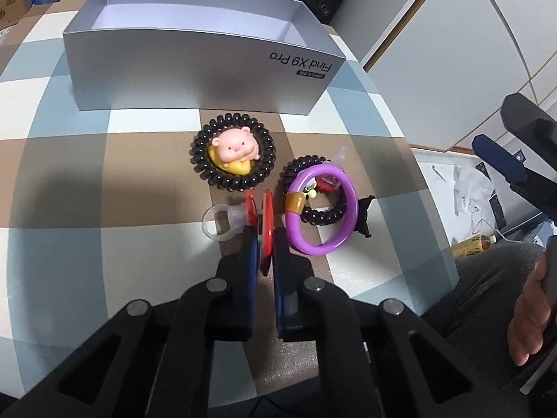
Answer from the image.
<question>Is the part of the grey box @ (146,43) lost if only the left half of the frame is kept?</question>
<answer>No.</answer>
<question>Would you need to add to the grey box @ (146,43)'s x-coordinate to reach the centre's x?</question>
<answer>Yes.</answer>
